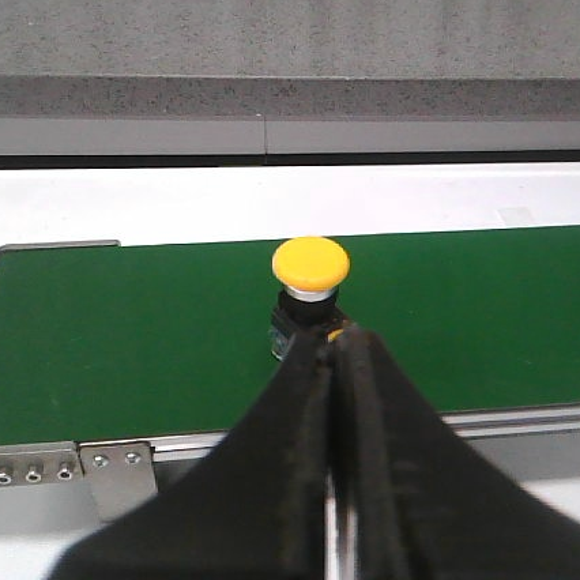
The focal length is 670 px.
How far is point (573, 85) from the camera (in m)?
0.605
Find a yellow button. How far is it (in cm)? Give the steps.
Location: (307, 263)
Opposite edges: (272, 264), (349, 264)
Apparent size = 349 - 272 = 77 px
True size ~ 3.9 cm
Distance = focal length * true size / apparent size = 670 * 3.9 / 77 = 33.9 cm
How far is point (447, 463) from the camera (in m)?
0.075
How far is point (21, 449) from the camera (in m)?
0.320
